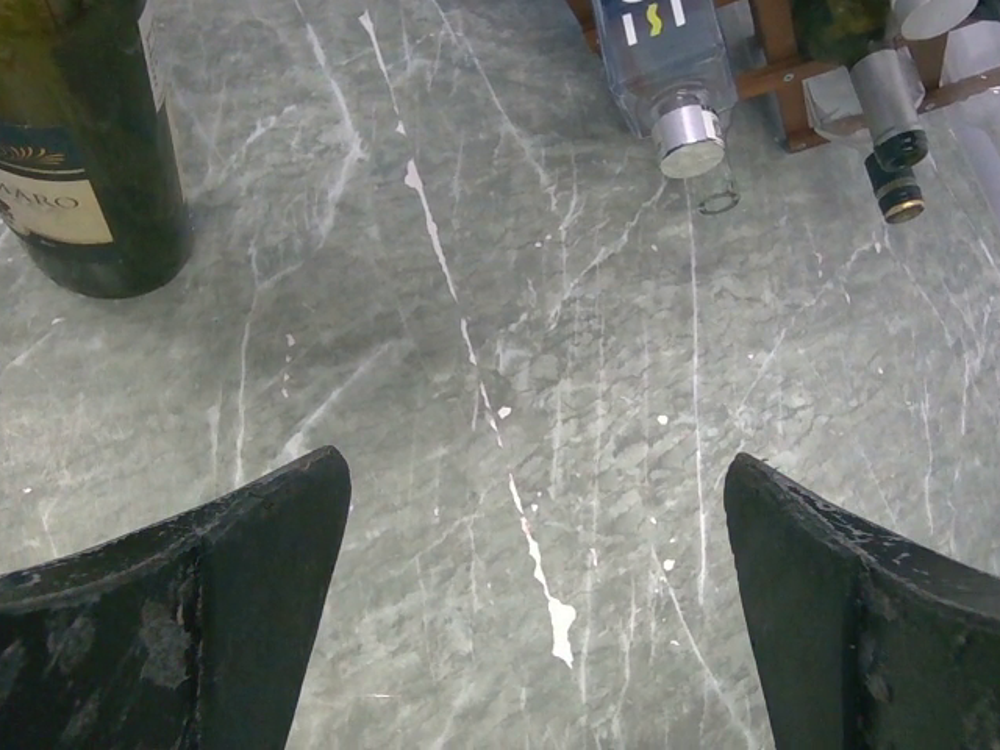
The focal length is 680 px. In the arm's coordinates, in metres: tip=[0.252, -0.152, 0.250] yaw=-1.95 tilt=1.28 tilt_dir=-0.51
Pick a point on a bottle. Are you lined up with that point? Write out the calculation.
Bottle: pixel (36, 82)
Where the gripper would land if lowered straight down: (366, 560)
Offset right in the picture ≈ -0.138 m
Offset up in the picture ≈ 0.118 m
Picture right, in the arm's axes = (cos(yaw), sin(yaw)) = (cos(-1.95), sin(-1.95)) = (-0.370, -0.929)
Picture up, in the arm's axes = (-sin(yaw), cos(yaw)) = (0.929, -0.370)
Move = offset right * picture right + offset up * picture up = -0.138 * (-0.370, -0.929) + 0.118 * (0.929, -0.370) = (0.161, 0.085) m
Goal = tip + move = (0.252, -0.152) + (0.161, 0.085) = (0.413, -0.067) m
Distance to move = sqrt(0.161^2 + 0.085^2) = 0.182 m
Lined up (within 0.02 m)? 0.182 >= 0.02, so no
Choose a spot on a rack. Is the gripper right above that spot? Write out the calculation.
Rack: pixel (777, 78)
Where the gripper would land if lowered straight down: (366, 560)
Offset right in the picture ≈ 0.239 m
Offset up in the picture ≈ 0.342 m
Picture right, in the arm's axes = (cos(yaw), sin(yaw)) = (cos(-1.95), sin(-1.95)) = (-0.370, -0.929)
Picture up, in the arm's axes = (-sin(yaw), cos(yaw)) = (0.929, -0.370)
Move = offset right * picture right + offset up * picture up = 0.239 * (-0.370, -0.929) + 0.342 * (0.929, -0.370) = (0.229, -0.349) m
Goal = tip + move = (0.252, -0.152) + (0.229, -0.349) = (0.481, -0.501) m
Distance to move = sqrt(0.229^2 + (-0.349)^2) = 0.417 m
Lined up (within 0.02 m)? 0.417 >= 0.02, so no
